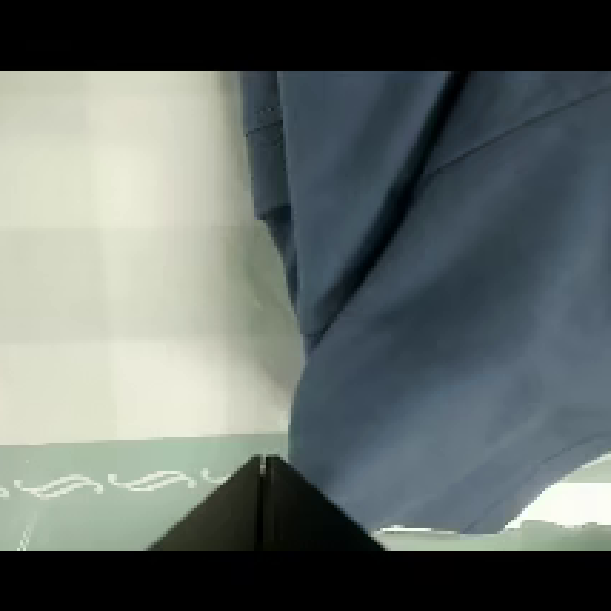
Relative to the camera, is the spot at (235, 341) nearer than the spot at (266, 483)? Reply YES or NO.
NO

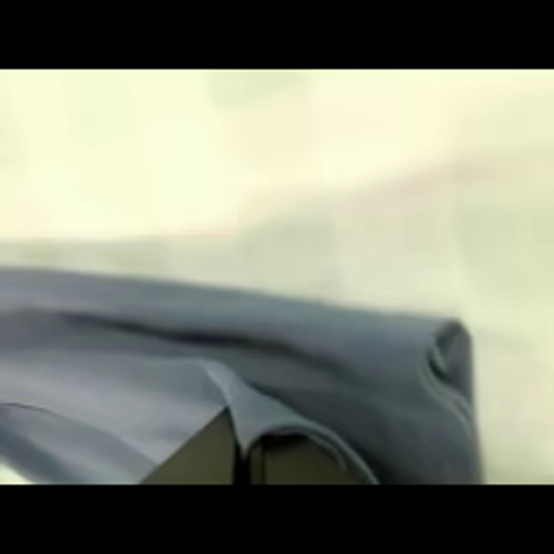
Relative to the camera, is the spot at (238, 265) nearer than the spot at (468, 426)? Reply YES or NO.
NO

